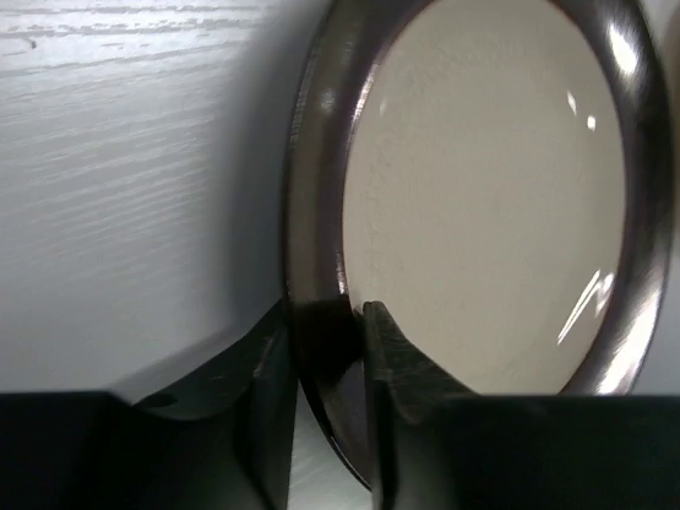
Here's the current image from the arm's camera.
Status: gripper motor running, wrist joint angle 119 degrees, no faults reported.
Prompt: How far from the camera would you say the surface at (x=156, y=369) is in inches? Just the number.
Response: 5.2

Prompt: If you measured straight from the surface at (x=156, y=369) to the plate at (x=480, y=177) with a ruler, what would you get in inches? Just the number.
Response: 5.2

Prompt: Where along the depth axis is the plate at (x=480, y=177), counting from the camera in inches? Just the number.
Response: 7.3

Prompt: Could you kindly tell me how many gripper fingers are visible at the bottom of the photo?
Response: There are two gripper fingers visible.

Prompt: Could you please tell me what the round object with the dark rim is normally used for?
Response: Serving food

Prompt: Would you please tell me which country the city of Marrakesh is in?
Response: Marrakesh is in Morocco.

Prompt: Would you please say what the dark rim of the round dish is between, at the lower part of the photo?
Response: The black gripper's fingers

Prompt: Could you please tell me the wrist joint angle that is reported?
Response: 119 degrees

